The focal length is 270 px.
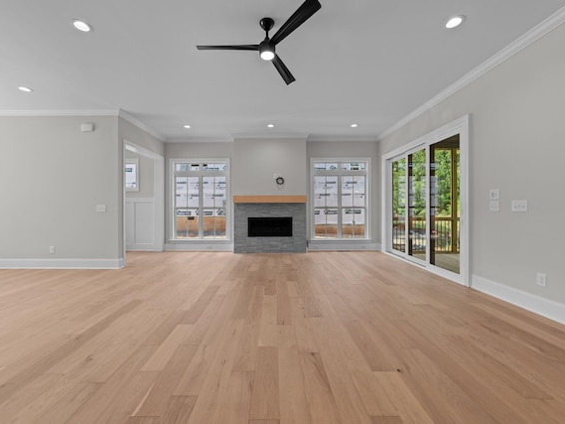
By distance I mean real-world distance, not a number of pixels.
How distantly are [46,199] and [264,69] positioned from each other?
4387 millimetres

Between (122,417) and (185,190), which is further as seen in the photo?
(185,190)

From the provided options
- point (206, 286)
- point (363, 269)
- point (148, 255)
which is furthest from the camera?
point (148, 255)

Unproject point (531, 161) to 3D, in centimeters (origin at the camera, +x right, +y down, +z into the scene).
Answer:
(246, -50, 281)

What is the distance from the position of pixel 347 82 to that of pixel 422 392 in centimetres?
357

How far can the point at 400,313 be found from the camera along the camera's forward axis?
106 inches

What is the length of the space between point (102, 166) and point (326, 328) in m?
4.57

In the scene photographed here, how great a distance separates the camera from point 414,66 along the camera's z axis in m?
3.37

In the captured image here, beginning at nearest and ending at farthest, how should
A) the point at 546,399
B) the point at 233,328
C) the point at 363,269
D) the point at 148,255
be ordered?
1. the point at 546,399
2. the point at 233,328
3. the point at 363,269
4. the point at 148,255

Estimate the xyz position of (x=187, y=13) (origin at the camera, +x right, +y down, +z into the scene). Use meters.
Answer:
(-0.83, -1.73, 2.36)

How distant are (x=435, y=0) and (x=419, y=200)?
342 centimetres

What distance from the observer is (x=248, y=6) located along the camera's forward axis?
7.52ft

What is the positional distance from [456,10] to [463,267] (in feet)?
9.59

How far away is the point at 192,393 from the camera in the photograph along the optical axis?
4.78ft

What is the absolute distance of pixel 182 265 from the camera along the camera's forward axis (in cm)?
498

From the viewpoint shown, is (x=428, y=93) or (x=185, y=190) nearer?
(x=428, y=93)

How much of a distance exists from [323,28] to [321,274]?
3211mm

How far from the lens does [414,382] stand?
62.8 inches

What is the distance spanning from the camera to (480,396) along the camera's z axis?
1497 millimetres

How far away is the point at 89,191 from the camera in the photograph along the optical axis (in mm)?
4658

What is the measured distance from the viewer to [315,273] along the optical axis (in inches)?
173

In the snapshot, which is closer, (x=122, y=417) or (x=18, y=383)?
(x=122, y=417)

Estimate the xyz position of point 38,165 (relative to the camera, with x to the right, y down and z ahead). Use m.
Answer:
(-4.26, -0.81, 4.62)
